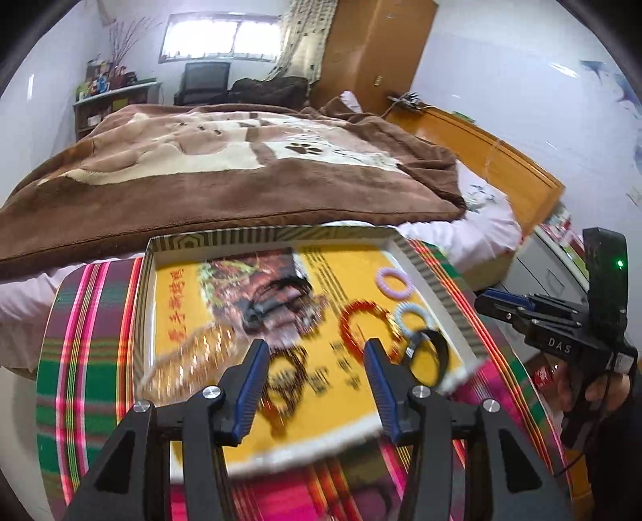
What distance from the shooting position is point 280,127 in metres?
0.95

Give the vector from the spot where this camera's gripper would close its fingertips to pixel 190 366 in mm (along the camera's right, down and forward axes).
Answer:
(-81, 20, 5)

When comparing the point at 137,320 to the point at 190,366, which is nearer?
the point at 190,366

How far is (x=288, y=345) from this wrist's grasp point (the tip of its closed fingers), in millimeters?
90

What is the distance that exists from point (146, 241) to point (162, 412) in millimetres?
334

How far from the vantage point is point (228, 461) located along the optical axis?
0.438ft

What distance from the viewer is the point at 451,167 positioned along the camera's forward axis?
3.159 feet

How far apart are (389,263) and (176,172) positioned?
0.51 m

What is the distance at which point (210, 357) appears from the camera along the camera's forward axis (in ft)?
0.47

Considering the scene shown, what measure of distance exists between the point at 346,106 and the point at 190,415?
1.90 metres

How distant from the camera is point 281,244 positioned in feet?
0.97

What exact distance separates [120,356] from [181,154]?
0.59 meters

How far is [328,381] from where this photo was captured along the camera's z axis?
7.79 inches

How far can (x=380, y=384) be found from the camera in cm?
8.6

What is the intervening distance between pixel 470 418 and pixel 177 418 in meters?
0.10

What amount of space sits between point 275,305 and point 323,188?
0.43 meters

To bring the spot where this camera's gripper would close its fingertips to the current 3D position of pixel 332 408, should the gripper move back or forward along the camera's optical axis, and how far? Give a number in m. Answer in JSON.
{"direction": "forward", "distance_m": 0.052}

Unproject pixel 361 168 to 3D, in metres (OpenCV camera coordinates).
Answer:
(0.147, -0.381, 0.766)

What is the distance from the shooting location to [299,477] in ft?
0.46

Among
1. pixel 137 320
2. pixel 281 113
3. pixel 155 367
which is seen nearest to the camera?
pixel 155 367

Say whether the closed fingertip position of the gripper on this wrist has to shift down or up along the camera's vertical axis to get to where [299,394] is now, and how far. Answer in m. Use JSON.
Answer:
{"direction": "down", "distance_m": 0.057}

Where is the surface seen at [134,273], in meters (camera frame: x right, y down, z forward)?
(-0.208, -0.008, 0.223)

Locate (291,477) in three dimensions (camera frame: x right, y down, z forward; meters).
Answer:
(-0.019, 0.145, 0.137)

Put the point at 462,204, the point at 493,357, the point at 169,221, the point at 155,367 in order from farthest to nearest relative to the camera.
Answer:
the point at 462,204 → the point at 169,221 → the point at 493,357 → the point at 155,367

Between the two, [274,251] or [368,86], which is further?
[368,86]

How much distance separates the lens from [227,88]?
160.8 centimetres

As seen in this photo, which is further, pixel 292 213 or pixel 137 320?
pixel 292 213
